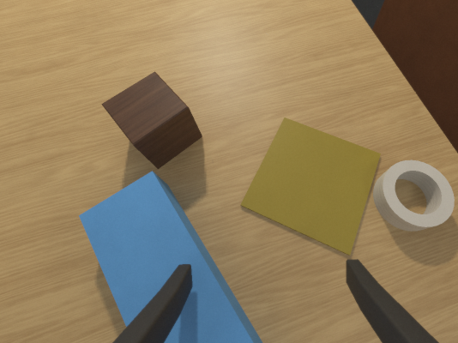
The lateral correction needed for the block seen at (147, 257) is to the left.
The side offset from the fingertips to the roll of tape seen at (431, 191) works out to 4.8 in to the right.
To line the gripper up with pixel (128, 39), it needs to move 5.8 in to the left.
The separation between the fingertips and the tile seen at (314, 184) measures 3.2 in.
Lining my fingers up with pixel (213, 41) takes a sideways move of 2.2 in to the left.
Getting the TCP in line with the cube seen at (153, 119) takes 3.1 in to the left and 3.4 in up.
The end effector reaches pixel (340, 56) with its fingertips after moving 2.9 in to the right, 5.9 in up and 5.4 in forward.
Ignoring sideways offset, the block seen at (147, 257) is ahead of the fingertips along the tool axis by 0.5 in.
